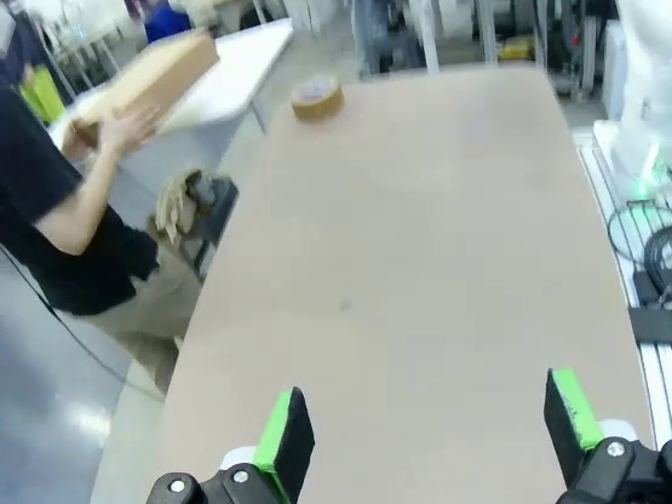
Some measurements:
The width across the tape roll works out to 0.105 metres.
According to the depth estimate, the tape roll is 0.844 metres from the camera.
